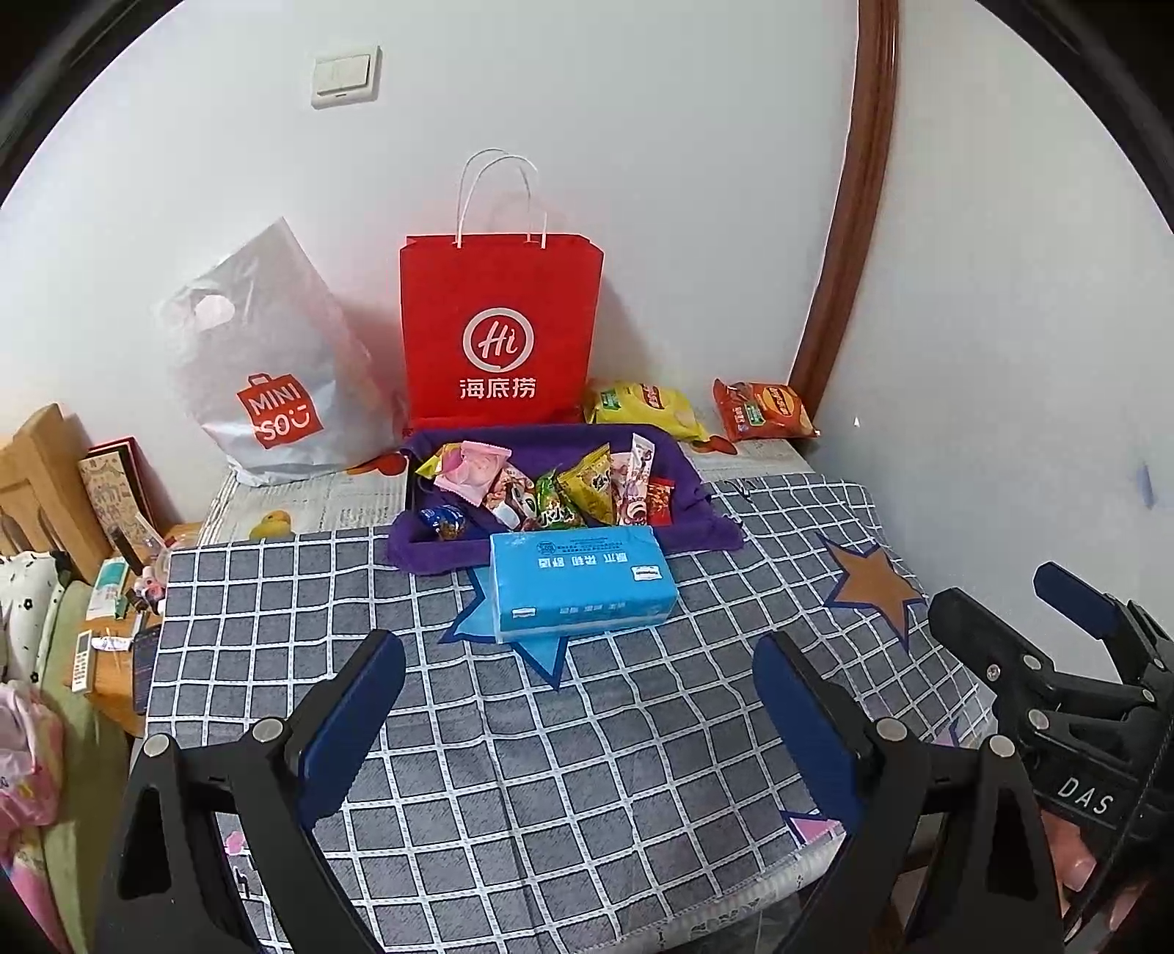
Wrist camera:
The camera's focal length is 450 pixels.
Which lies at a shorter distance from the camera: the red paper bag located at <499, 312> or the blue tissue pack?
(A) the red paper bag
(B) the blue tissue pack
(B)

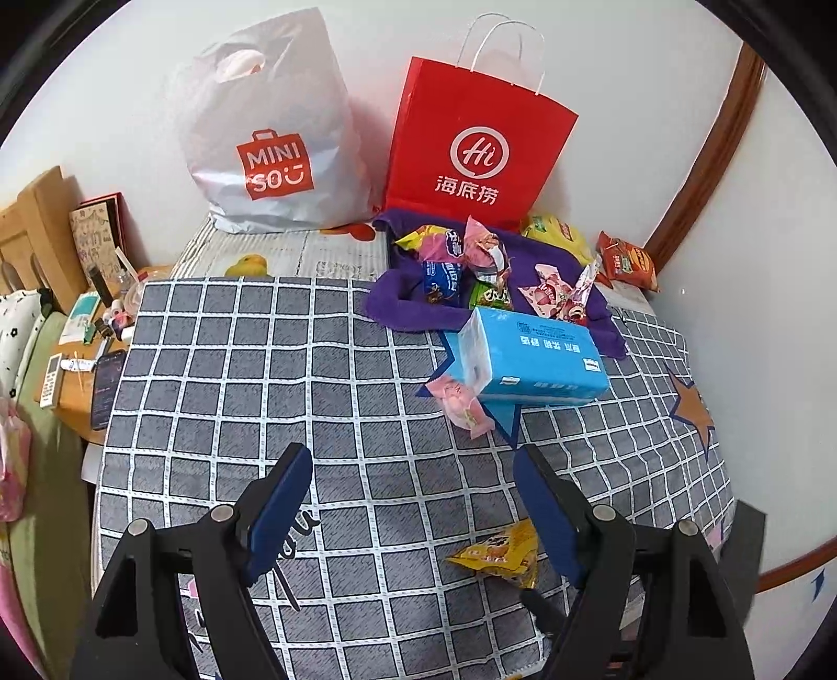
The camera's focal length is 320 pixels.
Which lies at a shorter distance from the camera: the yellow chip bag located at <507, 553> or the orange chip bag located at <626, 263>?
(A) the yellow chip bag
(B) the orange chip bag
(A)

